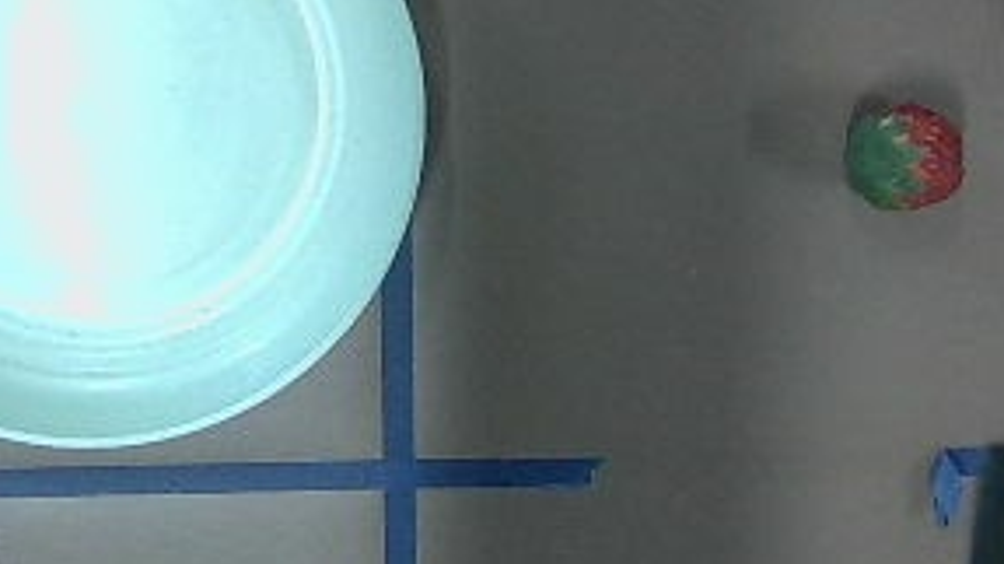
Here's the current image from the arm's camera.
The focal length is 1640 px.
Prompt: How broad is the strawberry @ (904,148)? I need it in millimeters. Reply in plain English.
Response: Roughly 30 mm.

